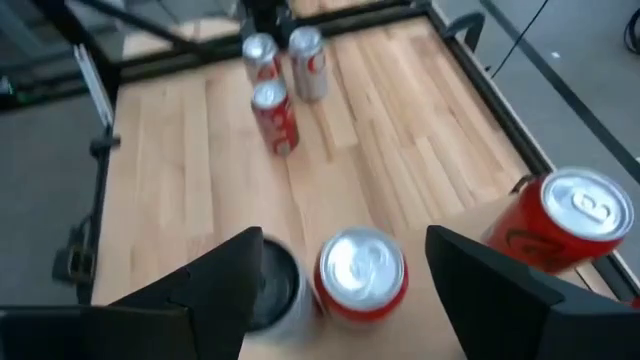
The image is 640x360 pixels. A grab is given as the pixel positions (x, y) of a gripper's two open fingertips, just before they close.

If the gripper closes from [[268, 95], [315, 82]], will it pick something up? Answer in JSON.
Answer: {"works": false, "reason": "finger_hits_object"}

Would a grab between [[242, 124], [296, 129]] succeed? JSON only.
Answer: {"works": false, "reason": "slips"}

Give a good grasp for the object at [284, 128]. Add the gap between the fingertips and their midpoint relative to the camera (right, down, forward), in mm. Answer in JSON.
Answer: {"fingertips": [[247, 115], [296, 102]], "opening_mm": 81, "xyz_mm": [-72, -118, 520]}

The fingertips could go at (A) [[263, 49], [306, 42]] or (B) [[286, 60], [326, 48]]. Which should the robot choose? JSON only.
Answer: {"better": "B", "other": "finger_hits_object"}

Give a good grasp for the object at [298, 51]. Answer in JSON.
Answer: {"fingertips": [[284, 57], [329, 50]]}

